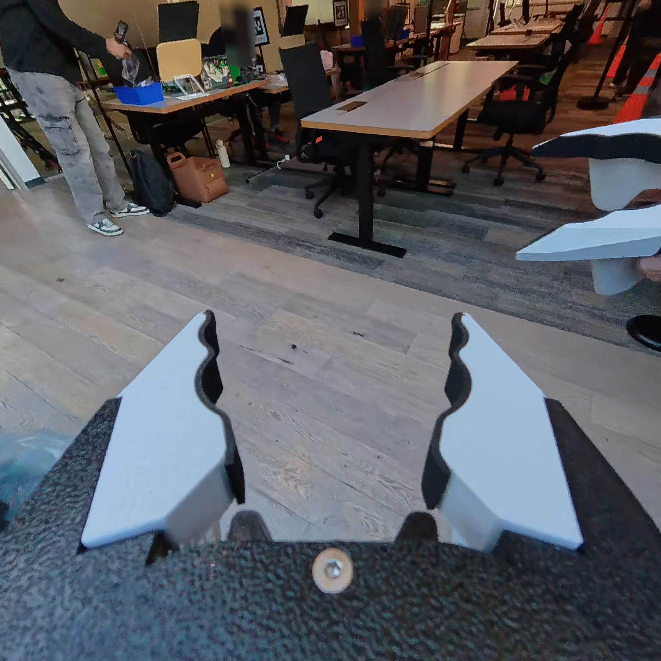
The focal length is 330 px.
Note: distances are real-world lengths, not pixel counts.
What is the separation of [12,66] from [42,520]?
3078 mm

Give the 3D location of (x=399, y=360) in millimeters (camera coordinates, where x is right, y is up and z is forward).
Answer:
(326, -145, 1528)

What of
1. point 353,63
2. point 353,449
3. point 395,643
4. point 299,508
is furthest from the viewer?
point 353,63

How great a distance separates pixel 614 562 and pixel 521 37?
20.039 feet

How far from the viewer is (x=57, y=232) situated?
2.788 meters

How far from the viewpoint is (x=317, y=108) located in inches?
97.74

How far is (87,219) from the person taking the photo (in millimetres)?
2627

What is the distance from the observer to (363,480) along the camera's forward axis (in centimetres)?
113.7

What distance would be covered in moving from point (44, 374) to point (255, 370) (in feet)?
3.404

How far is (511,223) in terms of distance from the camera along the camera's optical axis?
241.0cm

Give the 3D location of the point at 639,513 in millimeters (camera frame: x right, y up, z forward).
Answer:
(58, -34, 59)

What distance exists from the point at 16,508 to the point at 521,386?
99.6 cm

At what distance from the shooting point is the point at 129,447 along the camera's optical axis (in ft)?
0.241

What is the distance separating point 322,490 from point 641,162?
3.753ft

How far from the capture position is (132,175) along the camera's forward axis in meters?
2.813

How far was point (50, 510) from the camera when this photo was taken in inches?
2.40

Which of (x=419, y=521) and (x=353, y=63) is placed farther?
(x=353, y=63)

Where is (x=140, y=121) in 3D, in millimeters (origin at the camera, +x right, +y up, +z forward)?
(-1461, 1604, 2660)

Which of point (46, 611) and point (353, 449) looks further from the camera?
point (353, 449)

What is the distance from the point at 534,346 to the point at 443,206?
157.6cm

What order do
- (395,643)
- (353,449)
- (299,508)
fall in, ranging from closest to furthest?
1. (395,643)
2. (299,508)
3. (353,449)

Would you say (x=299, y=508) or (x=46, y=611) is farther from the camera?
(x=299, y=508)

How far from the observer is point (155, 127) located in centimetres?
287.4
